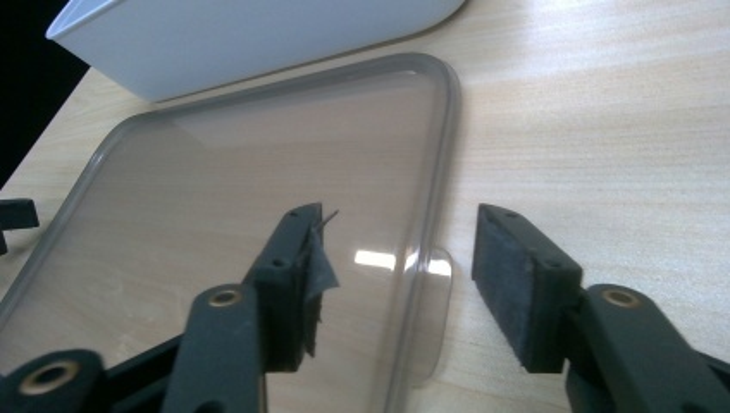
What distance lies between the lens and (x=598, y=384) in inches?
2.45

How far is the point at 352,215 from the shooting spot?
0.538ft

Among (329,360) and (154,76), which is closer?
(329,360)

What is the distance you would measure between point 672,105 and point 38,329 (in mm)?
359

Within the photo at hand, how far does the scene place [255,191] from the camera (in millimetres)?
202

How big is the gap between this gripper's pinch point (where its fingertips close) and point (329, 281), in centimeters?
3.7

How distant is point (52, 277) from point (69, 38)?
167 millimetres

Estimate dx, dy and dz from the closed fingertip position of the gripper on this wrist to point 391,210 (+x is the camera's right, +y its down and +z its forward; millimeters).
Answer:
(2, -5, 43)

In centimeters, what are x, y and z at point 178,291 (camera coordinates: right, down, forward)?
(-9.8, 4.5, 19.6)

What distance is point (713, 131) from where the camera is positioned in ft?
0.371

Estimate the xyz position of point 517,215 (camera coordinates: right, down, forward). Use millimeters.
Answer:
(38, 2, 93)

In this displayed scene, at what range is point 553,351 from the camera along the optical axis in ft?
0.241

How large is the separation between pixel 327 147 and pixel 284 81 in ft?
0.237

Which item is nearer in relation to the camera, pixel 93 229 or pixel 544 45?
pixel 544 45

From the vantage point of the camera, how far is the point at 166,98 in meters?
0.301

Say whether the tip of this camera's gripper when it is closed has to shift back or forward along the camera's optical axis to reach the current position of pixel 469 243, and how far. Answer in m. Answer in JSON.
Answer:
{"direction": "forward", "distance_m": 0.021}

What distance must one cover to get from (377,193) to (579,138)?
0.079 metres

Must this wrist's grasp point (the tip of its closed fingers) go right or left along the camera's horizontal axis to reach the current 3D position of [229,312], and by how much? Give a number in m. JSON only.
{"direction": "left", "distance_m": 0.031}

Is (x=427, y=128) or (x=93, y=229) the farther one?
(x=93, y=229)

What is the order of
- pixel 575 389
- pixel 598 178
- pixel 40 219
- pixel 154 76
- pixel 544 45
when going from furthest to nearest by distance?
1. pixel 40 219
2. pixel 154 76
3. pixel 544 45
4. pixel 598 178
5. pixel 575 389

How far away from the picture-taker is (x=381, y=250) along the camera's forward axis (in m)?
0.149

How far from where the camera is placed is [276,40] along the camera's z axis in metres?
0.217

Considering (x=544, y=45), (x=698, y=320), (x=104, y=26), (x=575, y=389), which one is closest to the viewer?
(x=575, y=389)

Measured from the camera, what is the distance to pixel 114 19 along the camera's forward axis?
0.222 metres

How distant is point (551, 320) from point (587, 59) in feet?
0.387

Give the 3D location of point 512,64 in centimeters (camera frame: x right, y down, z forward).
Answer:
(6.3, -6.1, 15.9)

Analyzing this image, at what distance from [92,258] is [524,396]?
275 mm
